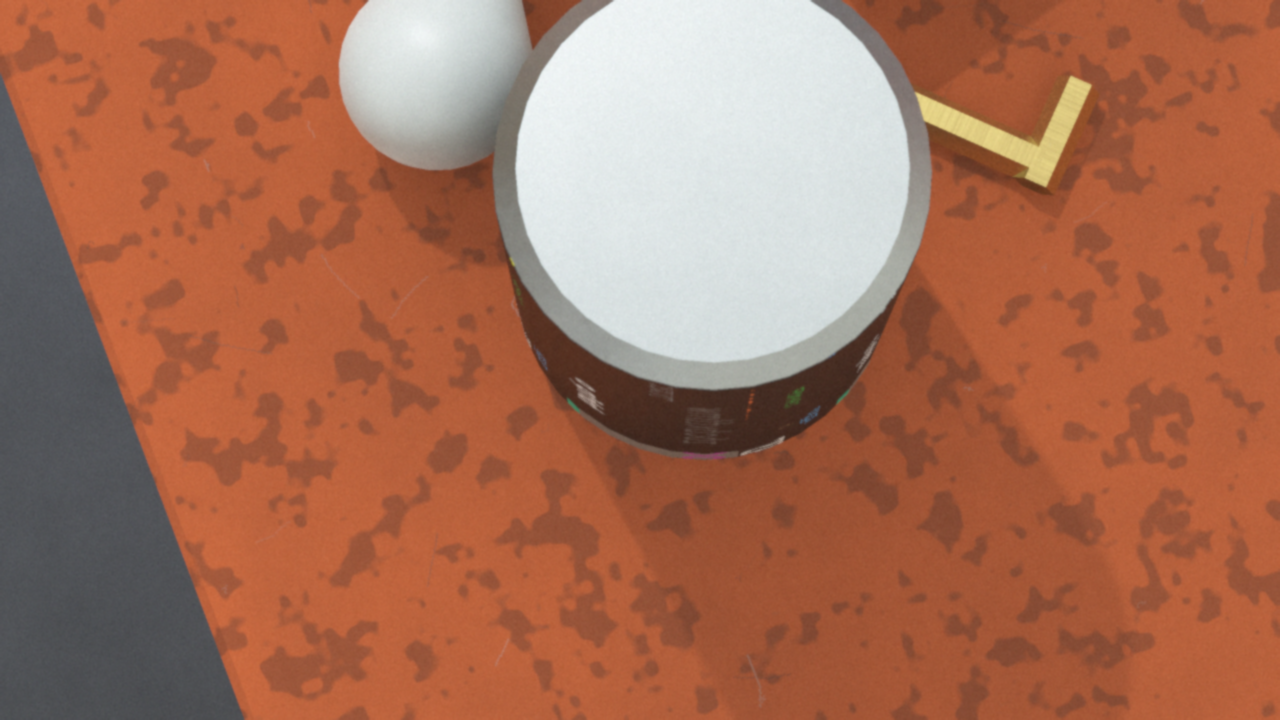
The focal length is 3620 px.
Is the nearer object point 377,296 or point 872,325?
point 872,325

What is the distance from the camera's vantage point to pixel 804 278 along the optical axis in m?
0.60

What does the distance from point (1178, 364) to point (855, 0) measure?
0.317ft

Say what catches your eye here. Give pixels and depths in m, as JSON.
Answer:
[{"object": "can", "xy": [709, 213], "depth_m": 0.604}]

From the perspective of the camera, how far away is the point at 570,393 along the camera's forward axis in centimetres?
68.6

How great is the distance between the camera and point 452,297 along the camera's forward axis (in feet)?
2.34

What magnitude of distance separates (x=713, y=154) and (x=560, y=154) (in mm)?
26

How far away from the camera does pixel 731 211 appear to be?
1.983 ft

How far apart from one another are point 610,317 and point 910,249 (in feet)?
0.17

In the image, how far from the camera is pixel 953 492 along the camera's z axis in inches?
27.88

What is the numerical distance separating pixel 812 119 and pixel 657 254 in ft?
0.11

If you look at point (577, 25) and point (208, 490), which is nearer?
point (577, 25)

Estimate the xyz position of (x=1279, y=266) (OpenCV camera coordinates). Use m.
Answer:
(0.126, -0.018, 0.714)

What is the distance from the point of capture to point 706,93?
0.61 meters

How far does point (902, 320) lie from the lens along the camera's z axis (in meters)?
0.71

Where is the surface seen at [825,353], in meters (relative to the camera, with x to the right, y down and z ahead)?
(0.031, -0.001, 0.604)

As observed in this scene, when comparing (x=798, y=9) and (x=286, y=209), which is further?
(x=286, y=209)

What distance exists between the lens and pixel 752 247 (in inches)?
23.76
